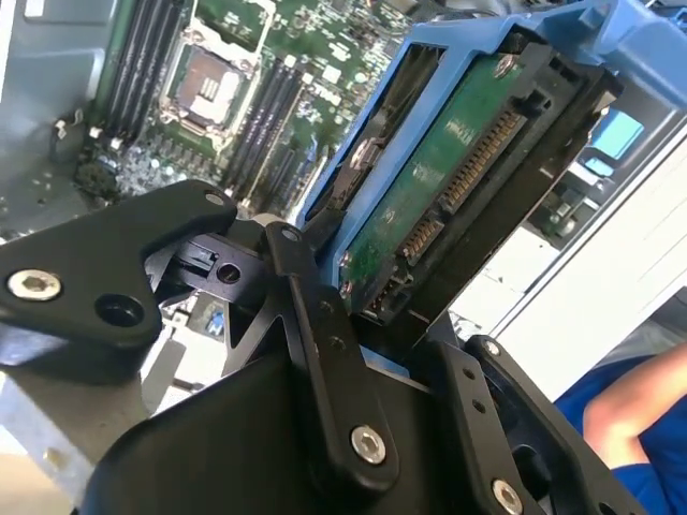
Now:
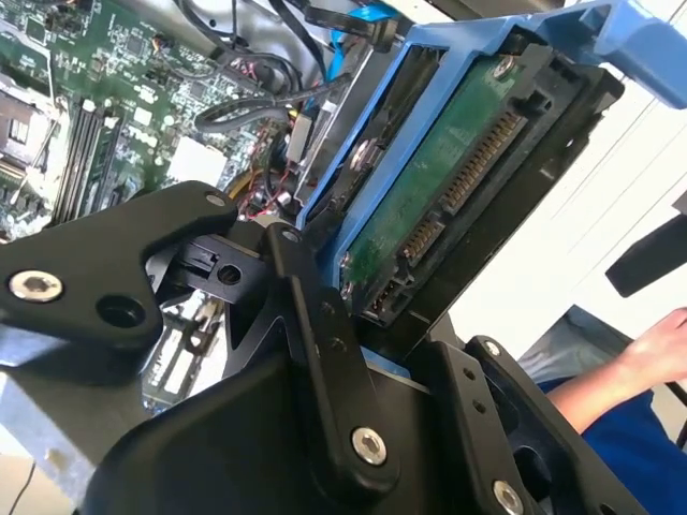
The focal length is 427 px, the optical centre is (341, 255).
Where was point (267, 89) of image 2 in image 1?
hidden
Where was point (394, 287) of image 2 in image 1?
moved
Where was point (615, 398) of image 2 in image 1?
out of view
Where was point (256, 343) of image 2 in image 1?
on the gripper
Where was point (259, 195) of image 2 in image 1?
hidden
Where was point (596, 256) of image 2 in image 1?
out of view
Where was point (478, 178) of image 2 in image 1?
moved
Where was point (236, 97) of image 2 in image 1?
hidden
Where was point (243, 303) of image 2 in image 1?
on the gripper
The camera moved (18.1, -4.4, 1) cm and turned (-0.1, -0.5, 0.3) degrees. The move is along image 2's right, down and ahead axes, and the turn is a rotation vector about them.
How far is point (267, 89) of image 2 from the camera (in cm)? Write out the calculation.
Same point in image 1: hidden, so can't triangulate
Depth ~ 39.5 cm
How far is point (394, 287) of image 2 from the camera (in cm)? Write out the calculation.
Same point in image 1: it moved, so can't triangulate
Depth ~ 11.0 cm
